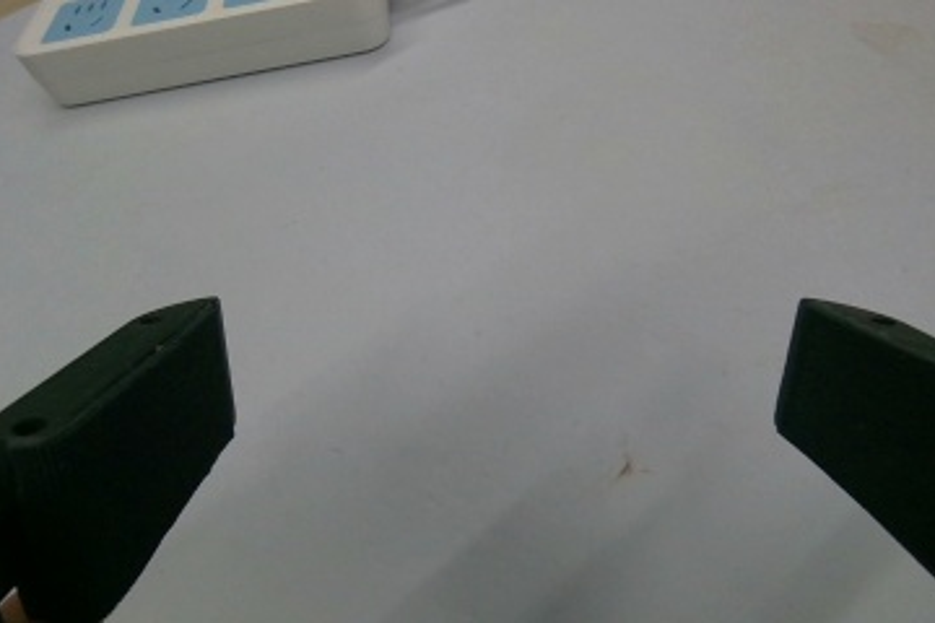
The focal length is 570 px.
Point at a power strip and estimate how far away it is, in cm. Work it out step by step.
Pixel: (198, 45)
Endpoints: (16, 53), (359, 53)
Apparent span = 359 - 16 = 343 px
True span ≈ 14.7 cm
Distance = focal length * true span / apparent span = 570 * 14.7 / 343 = 24.4 cm
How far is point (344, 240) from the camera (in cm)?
19.6
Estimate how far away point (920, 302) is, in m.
0.154
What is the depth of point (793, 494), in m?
0.133
